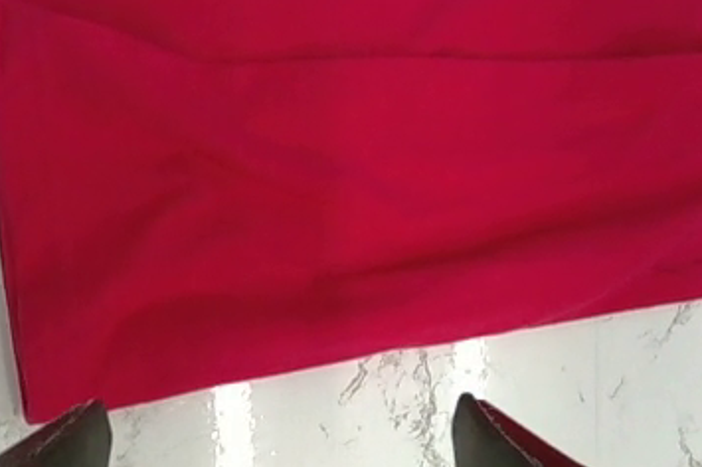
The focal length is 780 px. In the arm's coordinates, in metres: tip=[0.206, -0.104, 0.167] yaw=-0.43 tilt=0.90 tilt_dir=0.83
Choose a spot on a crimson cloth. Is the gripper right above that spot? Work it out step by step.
Crimson cloth: at (321, 103)
Where the gripper would land: (134, 358)
Error right in the image ≈ 0.075 m
Error up in the image ≈ 0.100 m
Image right, in the arm's axes = (cos(yaw), sin(yaw)) = (cos(-0.43), sin(-0.43)) = (0.909, -0.417)
Image up, in the arm's axes = (-sin(yaw), cos(yaw)) = (0.417, 0.909)
Move = error right × image right + error up × image up = 0.075 × (0.909, -0.417) + 0.100 × (0.417, 0.909) = (0.110, 0.060) m
Target = tip + move = (0.206, -0.104) + (0.110, 0.060) = (0.316, -0.044) m
Distance to move = √(0.110² + 0.060²) = 0.125 m
Lined up (within 0.02 m)? 0.125 ≥ 0.02, so no
